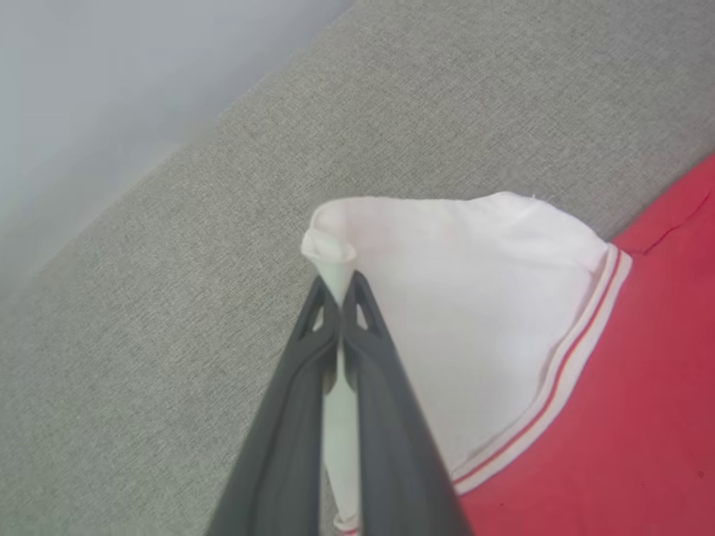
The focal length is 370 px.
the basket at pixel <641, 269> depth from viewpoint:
No basket visible.
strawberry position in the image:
Not found.
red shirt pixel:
<699, 336>
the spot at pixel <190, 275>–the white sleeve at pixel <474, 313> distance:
16.0 cm.
